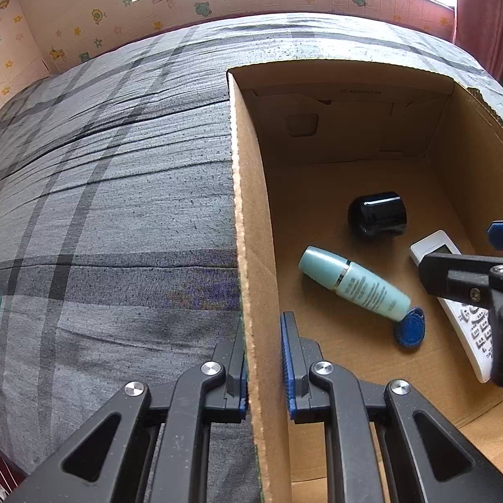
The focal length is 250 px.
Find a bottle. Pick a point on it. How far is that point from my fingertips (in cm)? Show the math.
Where the fingertips would meet: at (263, 320), depth ≈ 13.1 cm
Bottle: at (355, 283), depth ≈ 16.1 cm
Ahead = object depth − fingertip depth = 16.1 − 13.1 = 3.0 cm
Right of the fingertips ≈ 6.2 cm
Down from the fingertips ≈ -1.6 cm
Distance = √(ahead² + right² + down²) = √(3.0² + 6.2² + (-1.6)²) = 7.1 cm
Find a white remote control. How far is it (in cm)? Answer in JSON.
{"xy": [471, 323], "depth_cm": 13.9}
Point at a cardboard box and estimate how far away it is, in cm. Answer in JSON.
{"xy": [324, 132], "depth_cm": 21.1}
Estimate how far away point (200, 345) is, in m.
0.18
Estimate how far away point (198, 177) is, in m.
0.25
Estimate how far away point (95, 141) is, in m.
0.32
